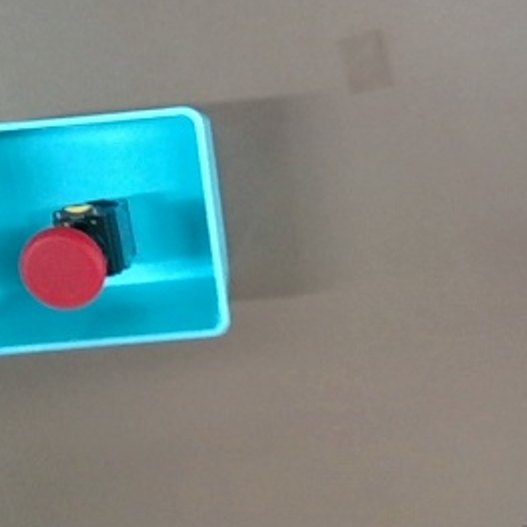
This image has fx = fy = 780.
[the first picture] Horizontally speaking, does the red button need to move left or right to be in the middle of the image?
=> right
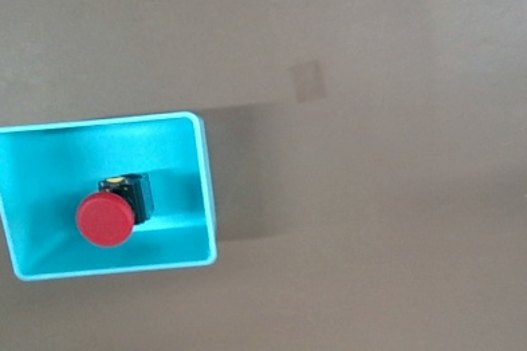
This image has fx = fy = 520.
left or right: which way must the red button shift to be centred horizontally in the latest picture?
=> right
